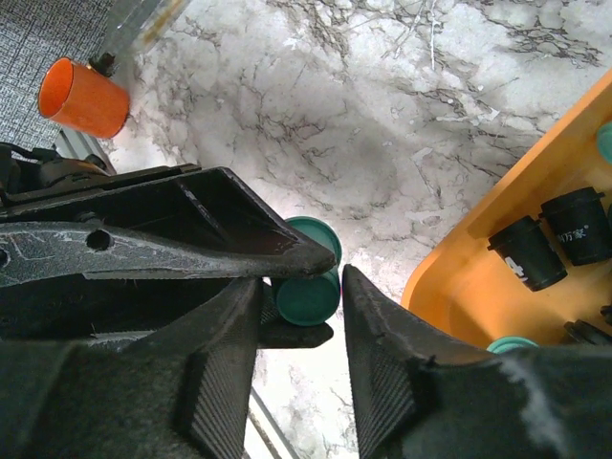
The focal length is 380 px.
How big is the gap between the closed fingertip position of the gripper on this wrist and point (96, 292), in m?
0.086

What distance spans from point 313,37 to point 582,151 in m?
0.275

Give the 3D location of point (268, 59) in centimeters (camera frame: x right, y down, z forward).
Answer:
(-4.5, -19.3, 42.0)

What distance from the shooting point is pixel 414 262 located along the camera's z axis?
301 millimetres

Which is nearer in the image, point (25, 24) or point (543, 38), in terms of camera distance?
point (543, 38)

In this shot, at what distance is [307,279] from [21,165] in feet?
0.672

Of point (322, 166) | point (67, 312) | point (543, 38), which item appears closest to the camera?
point (67, 312)

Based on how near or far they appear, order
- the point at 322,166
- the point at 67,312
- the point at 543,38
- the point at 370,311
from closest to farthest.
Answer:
the point at 370,311 → the point at 67,312 → the point at 543,38 → the point at 322,166

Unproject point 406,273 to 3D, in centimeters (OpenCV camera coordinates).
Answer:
(8.0, 3.4, 30.3)

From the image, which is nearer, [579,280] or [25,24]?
[579,280]

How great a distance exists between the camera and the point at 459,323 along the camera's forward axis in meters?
0.271

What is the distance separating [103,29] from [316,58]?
0.409 meters

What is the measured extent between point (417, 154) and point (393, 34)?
0.399 feet

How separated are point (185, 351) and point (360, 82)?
0.337m

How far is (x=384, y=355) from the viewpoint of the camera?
7.2 cm

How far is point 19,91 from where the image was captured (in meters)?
0.571

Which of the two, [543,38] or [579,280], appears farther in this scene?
[543,38]

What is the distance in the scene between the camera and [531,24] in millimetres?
286

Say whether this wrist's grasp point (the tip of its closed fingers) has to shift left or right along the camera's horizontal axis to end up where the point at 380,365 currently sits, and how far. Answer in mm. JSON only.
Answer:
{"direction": "right", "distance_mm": 20}

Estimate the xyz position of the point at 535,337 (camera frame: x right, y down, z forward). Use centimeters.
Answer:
(15.2, 7.0, 24.8)

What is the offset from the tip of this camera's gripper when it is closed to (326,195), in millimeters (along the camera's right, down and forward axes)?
(23, -52, 204)

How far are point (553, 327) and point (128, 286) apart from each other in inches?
10.07

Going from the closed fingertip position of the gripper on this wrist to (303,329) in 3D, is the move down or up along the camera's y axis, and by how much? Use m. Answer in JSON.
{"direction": "down", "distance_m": 0.019}

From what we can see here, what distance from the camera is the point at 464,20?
313 millimetres

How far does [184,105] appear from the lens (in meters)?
0.481

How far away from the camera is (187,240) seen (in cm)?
14.6

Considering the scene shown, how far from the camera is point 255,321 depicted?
0.406 feet
